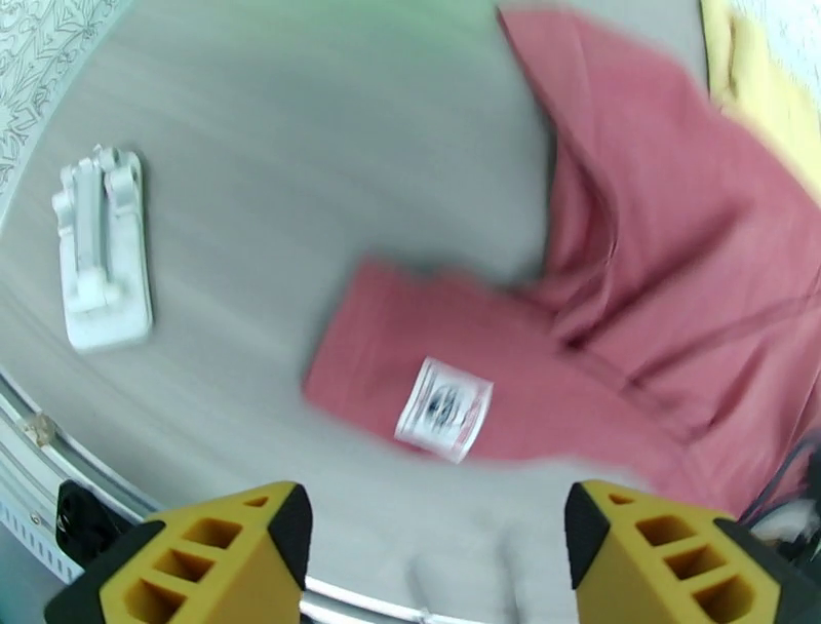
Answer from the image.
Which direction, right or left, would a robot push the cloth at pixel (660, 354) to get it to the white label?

left

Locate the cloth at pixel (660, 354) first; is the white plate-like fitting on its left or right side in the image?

left

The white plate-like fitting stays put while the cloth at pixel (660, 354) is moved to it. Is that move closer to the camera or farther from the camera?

closer

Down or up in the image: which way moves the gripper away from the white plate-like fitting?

down

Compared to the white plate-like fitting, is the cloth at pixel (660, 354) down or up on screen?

down

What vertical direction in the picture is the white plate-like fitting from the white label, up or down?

up

